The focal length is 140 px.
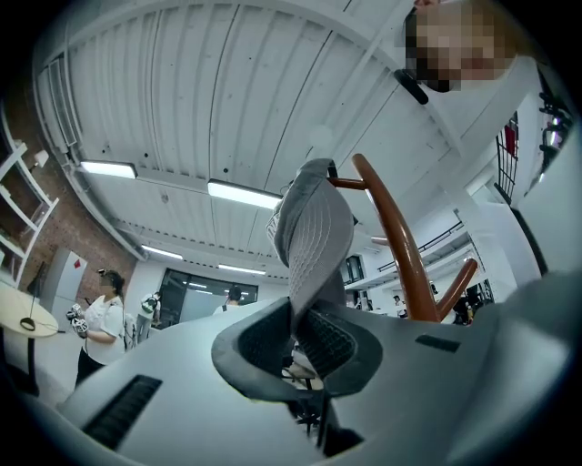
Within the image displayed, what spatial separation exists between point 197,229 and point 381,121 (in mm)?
3404

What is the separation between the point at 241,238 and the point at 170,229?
5.638ft

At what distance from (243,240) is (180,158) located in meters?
1.96

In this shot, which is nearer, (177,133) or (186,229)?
(177,133)

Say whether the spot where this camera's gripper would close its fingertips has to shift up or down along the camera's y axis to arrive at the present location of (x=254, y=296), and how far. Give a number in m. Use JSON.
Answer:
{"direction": "down", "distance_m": 2.341}

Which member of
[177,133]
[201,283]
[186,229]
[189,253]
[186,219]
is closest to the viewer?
[177,133]

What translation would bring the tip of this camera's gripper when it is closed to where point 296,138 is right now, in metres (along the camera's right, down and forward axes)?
(0.051, -0.999, 1.129)

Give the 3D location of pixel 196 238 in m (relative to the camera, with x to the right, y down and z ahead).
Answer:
(-2.154, 0.139, 2.828)

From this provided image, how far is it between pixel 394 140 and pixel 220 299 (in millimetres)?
5833

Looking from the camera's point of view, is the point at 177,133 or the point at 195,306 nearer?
the point at 177,133

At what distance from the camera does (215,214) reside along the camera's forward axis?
2.19m

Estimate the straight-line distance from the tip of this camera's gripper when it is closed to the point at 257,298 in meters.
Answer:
5.29

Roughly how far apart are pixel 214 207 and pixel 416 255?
241.3 cm

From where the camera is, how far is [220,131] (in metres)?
1.14

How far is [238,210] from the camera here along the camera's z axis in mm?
2128

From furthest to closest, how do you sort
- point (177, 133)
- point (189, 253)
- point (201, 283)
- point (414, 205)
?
point (201, 283) > point (189, 253) > point (414, 205) > point (177, 133)

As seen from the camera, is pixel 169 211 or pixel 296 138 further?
pixel 169 211

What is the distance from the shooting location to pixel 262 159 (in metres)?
1.43

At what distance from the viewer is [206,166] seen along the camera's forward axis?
1.44 meters

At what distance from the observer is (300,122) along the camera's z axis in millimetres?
1105

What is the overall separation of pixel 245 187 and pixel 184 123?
1.00 meters

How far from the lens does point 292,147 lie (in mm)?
1319

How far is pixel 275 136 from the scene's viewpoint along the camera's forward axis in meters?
1.22

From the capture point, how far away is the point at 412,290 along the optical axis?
0.11 meters

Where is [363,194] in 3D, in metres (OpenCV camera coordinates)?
(1.056, -0.546, 1.818)

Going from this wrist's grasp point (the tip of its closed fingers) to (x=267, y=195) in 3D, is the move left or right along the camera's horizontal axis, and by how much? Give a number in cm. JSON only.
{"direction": "left", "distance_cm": 24.0}

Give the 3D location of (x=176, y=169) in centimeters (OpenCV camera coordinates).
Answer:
(-150.0, -82.6, 142.8)
